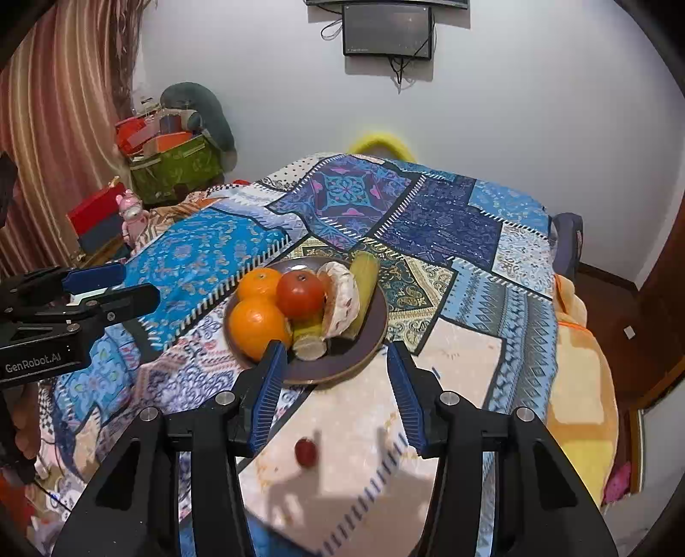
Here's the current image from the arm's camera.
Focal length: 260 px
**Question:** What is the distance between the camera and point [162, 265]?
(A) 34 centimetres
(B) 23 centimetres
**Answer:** A

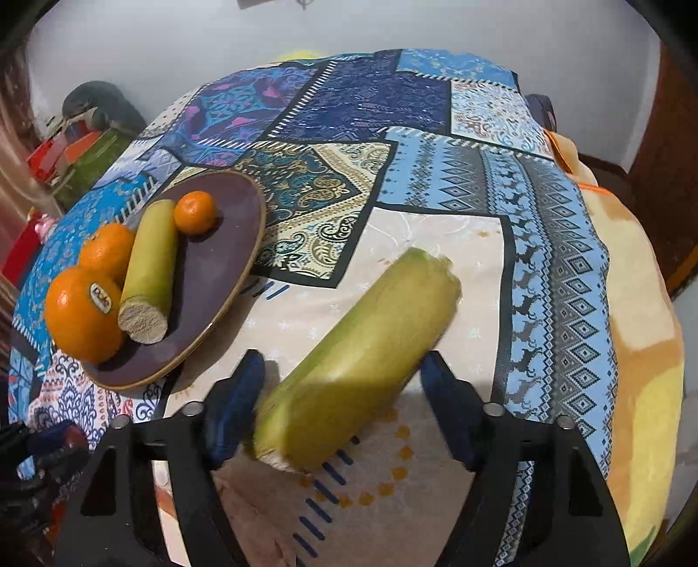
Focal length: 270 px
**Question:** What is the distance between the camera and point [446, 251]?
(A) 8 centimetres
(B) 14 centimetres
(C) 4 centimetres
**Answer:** B

